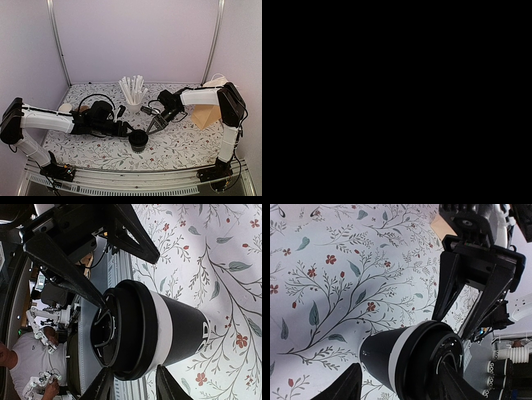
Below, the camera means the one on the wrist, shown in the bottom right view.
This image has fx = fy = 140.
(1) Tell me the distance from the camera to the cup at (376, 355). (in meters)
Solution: It's about 0.130 metres away.
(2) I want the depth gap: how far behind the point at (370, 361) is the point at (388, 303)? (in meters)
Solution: 0.099 metres.
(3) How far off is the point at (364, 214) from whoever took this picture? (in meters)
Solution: 0.237 metres, roughly.
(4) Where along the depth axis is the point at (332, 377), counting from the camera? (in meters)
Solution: 0.154 metres from the camera.
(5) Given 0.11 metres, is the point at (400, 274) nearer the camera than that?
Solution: no
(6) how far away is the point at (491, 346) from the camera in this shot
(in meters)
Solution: The camera is 0.605 metres from the point at (491, 346).
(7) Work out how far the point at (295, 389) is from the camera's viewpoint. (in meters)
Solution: The depth is 0.117 metres.
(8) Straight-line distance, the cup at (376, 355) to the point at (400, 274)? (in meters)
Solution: The distance is about 0.174 metres.
